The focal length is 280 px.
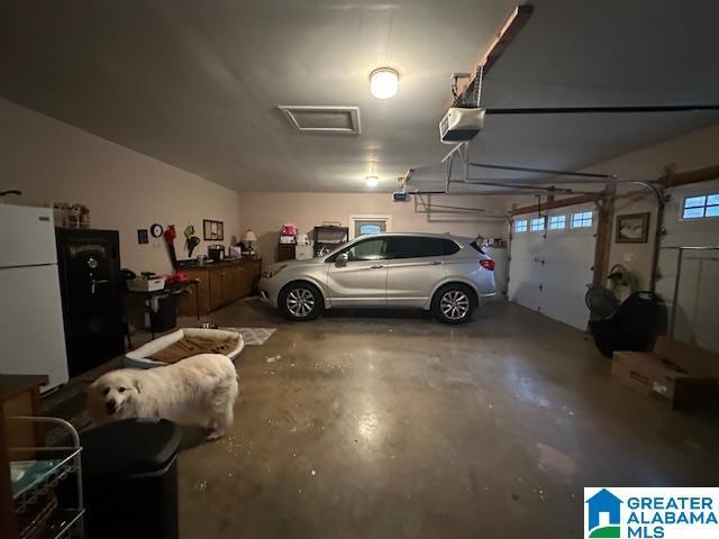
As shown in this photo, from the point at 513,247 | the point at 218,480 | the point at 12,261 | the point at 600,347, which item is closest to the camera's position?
the point at 218,480

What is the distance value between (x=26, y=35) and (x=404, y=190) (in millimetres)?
5277

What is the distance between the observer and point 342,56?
1.76 meters

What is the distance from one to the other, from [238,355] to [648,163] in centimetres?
528

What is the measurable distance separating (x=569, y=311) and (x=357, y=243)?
141 inches

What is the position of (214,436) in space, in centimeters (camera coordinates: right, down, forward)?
(-96, 110, 182)

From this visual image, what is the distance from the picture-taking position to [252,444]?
1.78 metres

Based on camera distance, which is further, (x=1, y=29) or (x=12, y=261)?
(x=12, y=261)

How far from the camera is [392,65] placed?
6.04ft

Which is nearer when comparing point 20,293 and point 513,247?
point 20,293

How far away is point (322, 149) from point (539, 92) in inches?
93.8

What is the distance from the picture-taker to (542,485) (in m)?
1.50

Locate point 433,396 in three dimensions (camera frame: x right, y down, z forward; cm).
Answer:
(63, 109, 235)

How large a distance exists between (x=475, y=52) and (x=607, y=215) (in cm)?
357

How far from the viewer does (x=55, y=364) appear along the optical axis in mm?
2232

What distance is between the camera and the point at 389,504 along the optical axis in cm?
138

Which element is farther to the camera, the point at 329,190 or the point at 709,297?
the point at 329,190

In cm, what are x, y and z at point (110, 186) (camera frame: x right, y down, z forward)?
(-308, -102, 341)

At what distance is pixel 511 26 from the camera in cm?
140

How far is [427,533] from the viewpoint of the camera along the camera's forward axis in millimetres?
1244

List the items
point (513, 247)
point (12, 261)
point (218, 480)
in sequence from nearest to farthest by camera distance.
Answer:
point (218, 480)
point (12, 261)
point (513, 247)

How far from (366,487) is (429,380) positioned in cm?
132

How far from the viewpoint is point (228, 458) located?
1655 millimetres
